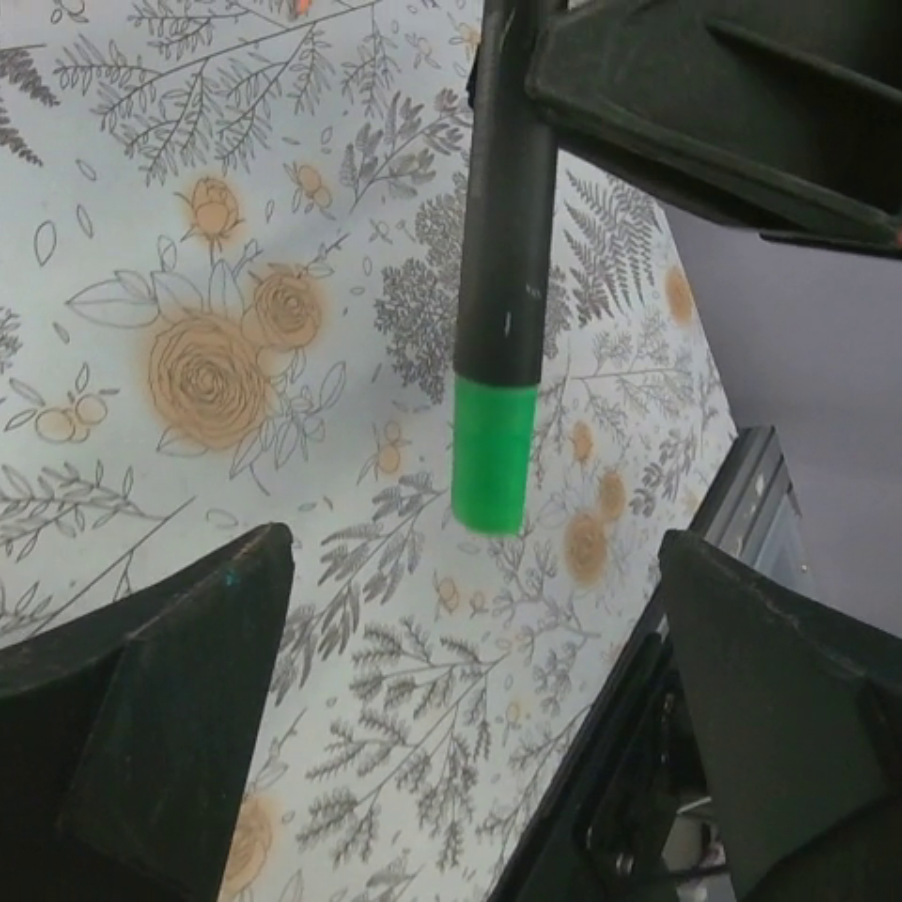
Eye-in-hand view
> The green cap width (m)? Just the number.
0.015
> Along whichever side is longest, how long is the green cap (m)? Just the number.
0.030
